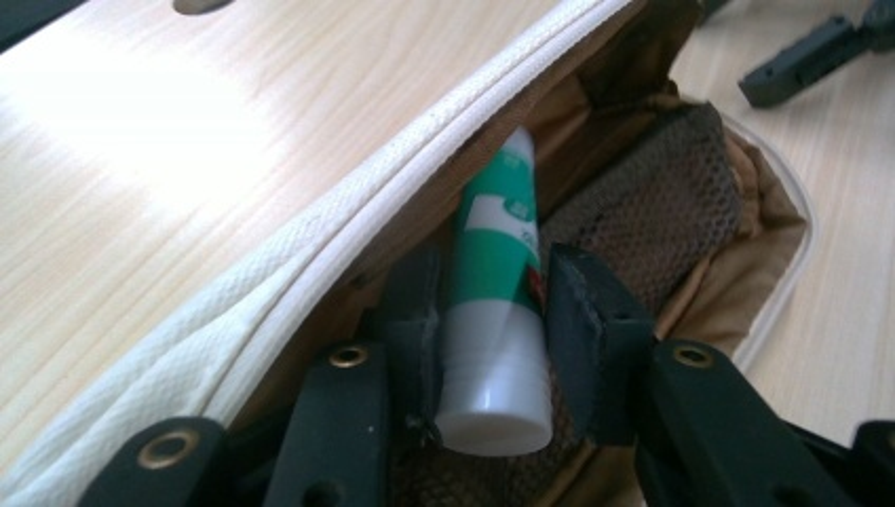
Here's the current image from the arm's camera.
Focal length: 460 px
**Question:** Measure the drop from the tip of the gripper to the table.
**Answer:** 5.8cm

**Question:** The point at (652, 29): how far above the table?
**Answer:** 5.3cm

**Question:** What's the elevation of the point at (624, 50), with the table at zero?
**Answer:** 4.3cm

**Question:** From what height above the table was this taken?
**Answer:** 16.0cm

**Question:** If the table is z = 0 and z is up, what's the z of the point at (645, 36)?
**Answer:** 5.0cm

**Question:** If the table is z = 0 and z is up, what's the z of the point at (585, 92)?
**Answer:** 2.4cm

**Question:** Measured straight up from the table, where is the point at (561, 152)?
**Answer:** 1.7cm

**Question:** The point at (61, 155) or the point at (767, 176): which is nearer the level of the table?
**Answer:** the point at (61, 155)

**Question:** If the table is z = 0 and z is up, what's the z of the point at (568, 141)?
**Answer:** 1.7cm

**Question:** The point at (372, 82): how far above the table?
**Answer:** 0.0cm

